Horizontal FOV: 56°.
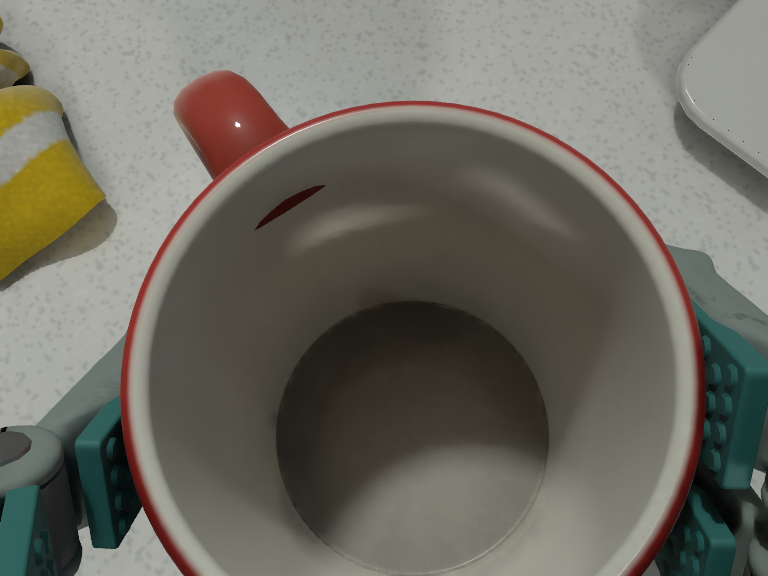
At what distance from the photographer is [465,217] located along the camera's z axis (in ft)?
0.455

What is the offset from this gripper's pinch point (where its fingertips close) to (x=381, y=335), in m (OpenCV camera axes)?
(-0.005, -0.005, 0.062)

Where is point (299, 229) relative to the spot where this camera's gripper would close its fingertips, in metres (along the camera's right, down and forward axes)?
(-0.020, -0.028, 0.004)

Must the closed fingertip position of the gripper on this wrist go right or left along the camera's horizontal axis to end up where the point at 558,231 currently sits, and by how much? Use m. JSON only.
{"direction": "right", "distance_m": 0.025}

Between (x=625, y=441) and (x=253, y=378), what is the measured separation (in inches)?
3.08

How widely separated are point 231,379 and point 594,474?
70mm

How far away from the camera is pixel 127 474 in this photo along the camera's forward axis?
0.105m

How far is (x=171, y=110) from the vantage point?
26.4 cm

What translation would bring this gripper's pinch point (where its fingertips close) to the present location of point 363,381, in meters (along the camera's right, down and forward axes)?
(-0.010, 0.007, 0.058)

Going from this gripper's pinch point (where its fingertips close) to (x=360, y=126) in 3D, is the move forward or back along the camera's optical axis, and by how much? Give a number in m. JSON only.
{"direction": "back", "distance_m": 0.019}

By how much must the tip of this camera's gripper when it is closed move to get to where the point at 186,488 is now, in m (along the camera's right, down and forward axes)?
(-0.033, 0.011, -0.026)

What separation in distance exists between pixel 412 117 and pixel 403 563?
111mm

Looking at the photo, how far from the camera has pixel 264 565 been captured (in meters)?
0.111

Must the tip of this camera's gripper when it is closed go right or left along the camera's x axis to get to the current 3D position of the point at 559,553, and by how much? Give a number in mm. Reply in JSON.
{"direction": "right", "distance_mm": 23}

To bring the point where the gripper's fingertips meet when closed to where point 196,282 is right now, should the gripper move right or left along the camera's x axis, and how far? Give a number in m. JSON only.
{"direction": "left", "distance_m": 0.034}

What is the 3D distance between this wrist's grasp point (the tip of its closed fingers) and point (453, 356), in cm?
6.1

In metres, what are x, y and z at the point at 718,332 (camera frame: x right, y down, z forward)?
(0.045, 0.006, 0.098)

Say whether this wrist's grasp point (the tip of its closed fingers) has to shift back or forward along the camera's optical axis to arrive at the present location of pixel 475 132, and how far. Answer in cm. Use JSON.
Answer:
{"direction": "back", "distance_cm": 1.9}

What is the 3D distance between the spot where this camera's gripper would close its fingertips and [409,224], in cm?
3.4

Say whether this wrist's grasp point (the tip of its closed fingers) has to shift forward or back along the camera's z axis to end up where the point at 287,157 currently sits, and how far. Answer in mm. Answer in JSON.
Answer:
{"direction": "back", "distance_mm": 19}
